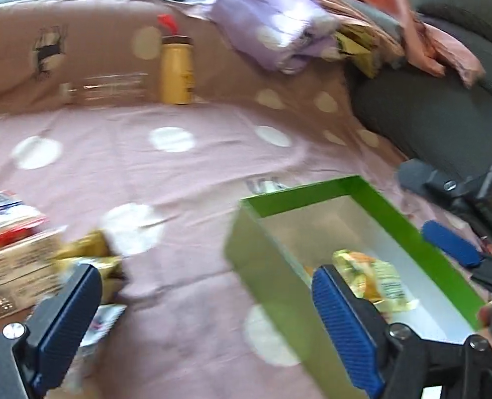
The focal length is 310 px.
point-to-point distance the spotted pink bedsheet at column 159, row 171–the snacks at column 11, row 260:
224 millimetres
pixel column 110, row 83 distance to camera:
484 millimetres
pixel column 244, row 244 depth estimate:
276 millimetres
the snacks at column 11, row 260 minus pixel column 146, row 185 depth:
-162 millimetres
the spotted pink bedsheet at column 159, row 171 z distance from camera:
381 millimetres
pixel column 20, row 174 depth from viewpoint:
294 millimetres
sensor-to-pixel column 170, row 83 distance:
533 millimetres
